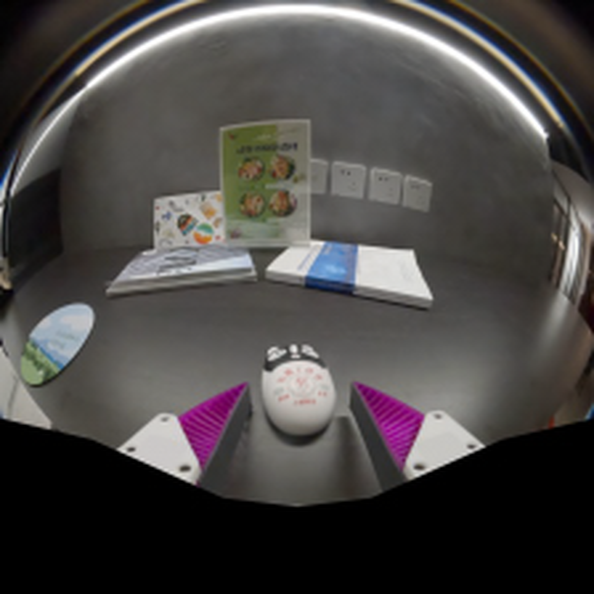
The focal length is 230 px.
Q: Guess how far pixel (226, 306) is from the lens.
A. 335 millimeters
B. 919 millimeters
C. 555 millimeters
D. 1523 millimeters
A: A.
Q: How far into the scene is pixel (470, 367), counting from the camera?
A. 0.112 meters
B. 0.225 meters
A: B.
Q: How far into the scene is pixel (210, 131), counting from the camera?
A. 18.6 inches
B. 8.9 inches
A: A.
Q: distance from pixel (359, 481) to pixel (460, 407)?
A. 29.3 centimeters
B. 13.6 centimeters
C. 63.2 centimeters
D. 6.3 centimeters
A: B.
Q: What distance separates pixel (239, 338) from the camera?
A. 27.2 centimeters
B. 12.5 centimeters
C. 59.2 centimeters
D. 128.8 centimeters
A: A.
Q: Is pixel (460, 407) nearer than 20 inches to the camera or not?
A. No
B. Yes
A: B.
